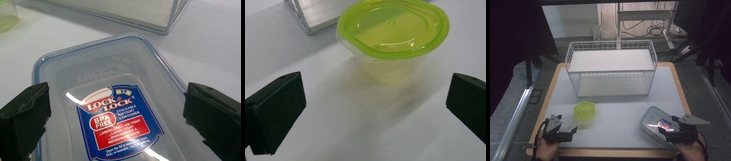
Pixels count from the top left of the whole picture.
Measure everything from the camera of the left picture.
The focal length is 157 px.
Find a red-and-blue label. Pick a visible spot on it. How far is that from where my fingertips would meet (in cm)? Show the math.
Where the fingertips would meet: at (115, 89), depth: about 11.2 cm
Red-and-blue label: at (118, 120), depth: about 10.6 cm
Forward = object depth - fingertip depth = 10.6 - 11.2 = -0.6 cm
Right of the fingertips: about 0.1 cm
Down from the fingertips: about 2.1 cm
Total distance = sqrt(forward^2 + right^2 + down^2) = sqrt((-0.6)^2 + 0.1^2 + 2.1^2) = 2.2 cm
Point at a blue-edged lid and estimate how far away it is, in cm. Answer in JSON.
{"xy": [109, 91], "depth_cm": 12.1}
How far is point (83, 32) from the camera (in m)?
0.302
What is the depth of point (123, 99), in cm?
11.6
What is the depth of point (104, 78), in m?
0.224
